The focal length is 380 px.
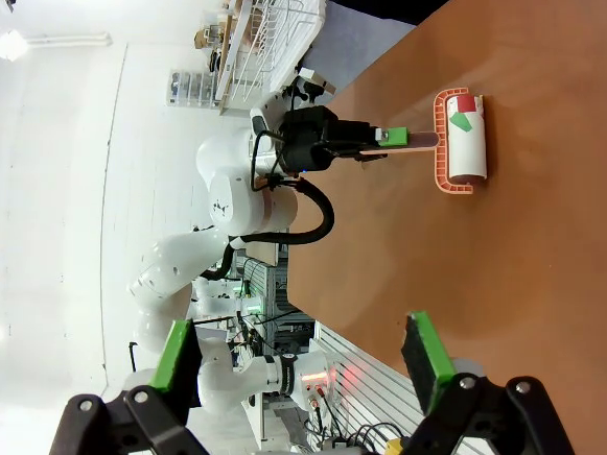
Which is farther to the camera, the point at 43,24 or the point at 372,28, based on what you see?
the point at 43,24

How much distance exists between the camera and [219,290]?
104.16 inches

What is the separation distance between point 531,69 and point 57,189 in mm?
3889

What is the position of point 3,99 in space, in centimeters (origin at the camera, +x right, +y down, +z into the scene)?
(-319.9, -136.9, 295.2)

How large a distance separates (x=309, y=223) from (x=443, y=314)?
72.8 centimetres

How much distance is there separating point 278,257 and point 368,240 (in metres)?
1.514

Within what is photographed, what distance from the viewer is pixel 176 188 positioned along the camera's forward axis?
3622 millimetres

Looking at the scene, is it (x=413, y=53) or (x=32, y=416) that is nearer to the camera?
(x=413, y=53)

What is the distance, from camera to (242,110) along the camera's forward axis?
154.23 inches

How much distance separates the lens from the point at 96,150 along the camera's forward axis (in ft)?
10.932

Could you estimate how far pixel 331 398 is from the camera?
1.026 meters

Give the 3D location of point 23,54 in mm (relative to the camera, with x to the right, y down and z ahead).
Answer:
(-3098, -1915, 3037)

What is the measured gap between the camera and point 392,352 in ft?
2.128

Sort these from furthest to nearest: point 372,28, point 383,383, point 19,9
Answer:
1. point 19,9
2. point 372,28
3. point 383,383

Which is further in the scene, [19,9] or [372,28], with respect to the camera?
[19,9]

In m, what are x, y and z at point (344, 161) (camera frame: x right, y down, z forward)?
(0.105, -0.172, 0.966)

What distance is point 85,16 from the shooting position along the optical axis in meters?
3.001

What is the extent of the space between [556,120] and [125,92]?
13.098 ft

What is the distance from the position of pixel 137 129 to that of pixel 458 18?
362.8 centimetres

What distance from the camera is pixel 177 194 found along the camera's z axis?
362.4cm

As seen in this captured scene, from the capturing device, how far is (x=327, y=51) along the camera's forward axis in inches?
121.84

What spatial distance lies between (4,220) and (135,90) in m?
1.914

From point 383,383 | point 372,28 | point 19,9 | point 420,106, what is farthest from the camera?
point 19,9
